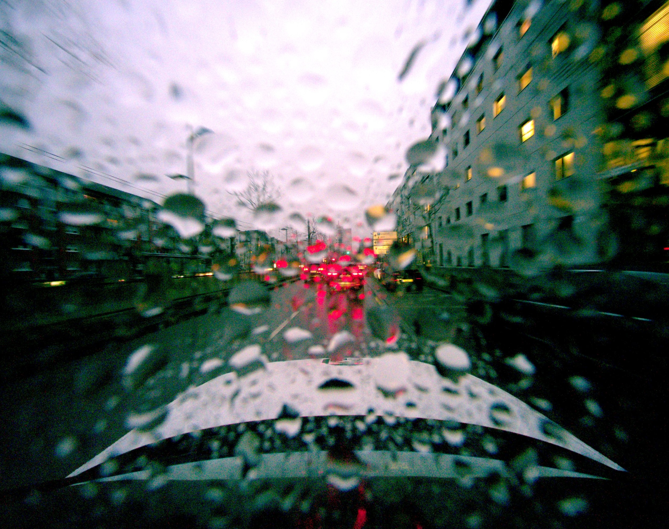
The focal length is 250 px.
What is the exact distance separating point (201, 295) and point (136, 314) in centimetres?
298

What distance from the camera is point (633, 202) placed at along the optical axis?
1297 cm

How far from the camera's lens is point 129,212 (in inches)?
1839

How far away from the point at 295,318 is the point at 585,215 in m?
15.4

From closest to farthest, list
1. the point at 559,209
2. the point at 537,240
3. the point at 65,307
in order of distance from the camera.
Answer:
the point at 65,307 < the point at 559,209 < the point at 537,240

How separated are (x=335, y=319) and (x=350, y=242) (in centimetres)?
1824

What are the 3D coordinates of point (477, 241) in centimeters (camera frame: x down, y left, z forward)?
(-203, -1309, 2370)

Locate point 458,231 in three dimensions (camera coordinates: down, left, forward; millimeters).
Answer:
(-3416, -13214, 27867)

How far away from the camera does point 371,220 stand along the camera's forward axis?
28220 millimetres

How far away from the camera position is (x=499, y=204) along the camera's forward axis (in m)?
19.9

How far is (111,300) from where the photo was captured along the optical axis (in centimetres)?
591

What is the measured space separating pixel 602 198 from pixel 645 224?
3.27 m

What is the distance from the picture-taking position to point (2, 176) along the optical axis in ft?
15.0

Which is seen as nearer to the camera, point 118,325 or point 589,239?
point 118,325

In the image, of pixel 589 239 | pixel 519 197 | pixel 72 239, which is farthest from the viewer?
pixel 72 239

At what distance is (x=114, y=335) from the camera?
518 centimetres

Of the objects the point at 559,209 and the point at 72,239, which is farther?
the point at 72,239

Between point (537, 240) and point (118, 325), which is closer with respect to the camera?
point (118, 325)

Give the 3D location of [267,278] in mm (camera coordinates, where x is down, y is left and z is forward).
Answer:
(996, 4841, 16870)

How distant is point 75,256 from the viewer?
37.2 metres

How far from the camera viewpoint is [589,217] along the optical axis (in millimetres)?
12589

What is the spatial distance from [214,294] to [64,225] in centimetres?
4366

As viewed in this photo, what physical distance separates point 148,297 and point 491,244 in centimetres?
2346
